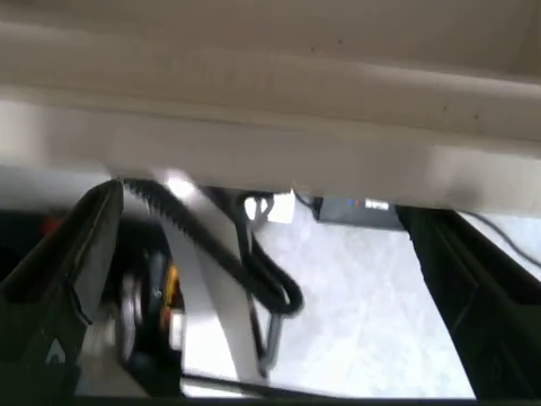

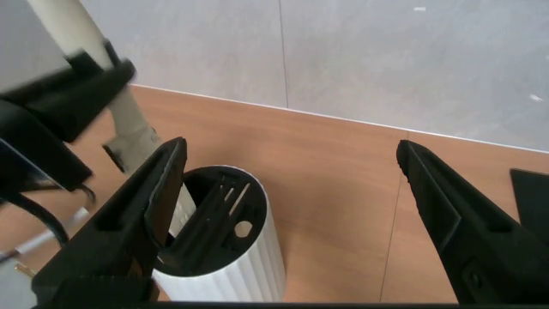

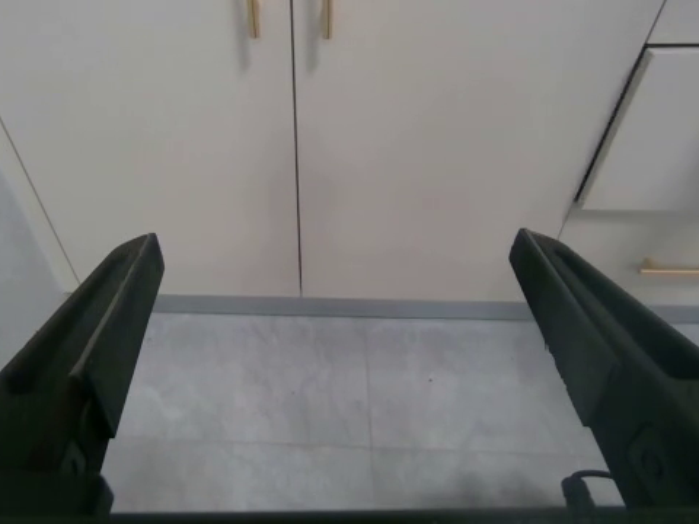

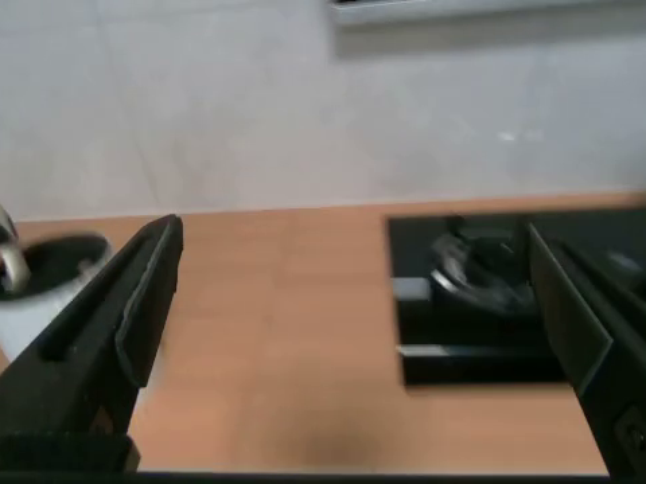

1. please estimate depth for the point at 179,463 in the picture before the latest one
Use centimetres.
Around 74.0 centimetres.
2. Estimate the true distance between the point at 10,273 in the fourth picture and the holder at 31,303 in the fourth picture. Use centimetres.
Close to 6.2 centimetres.
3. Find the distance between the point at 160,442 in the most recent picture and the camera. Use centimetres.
About 49.5 centimetres from the camera.
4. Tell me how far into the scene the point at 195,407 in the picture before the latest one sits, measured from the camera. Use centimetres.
I'd say 81.5 centimetres.
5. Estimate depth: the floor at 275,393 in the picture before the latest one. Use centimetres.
About 84.8 centimetres.
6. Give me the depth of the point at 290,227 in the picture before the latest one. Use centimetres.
I'd estimate 75.0 centimetres.
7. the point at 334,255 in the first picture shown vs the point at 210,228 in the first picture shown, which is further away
The point at 334,255 in the first picture shown, it's more distant.
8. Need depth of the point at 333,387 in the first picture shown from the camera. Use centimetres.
Depth: 97.0 centimetres.
